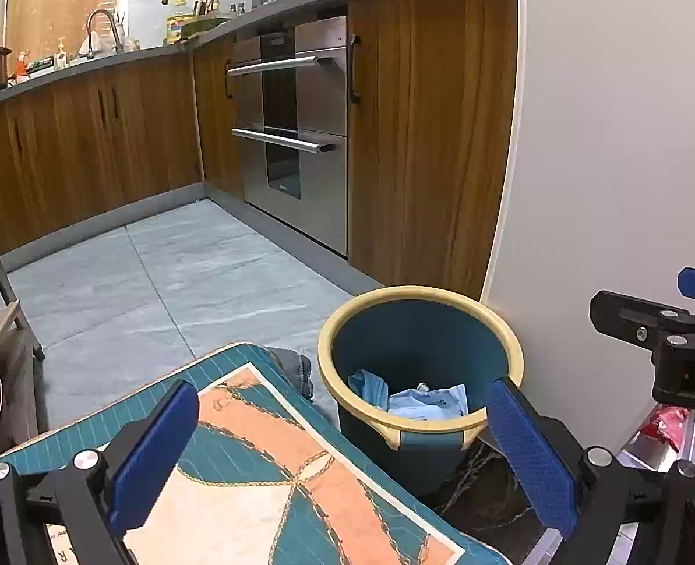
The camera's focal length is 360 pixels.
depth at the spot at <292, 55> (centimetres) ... 77.9
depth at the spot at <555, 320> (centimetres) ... 41.3
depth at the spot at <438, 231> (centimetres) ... 66.0
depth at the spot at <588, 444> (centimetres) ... 41.0
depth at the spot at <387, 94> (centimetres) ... 62.2
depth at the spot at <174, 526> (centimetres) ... 25.2
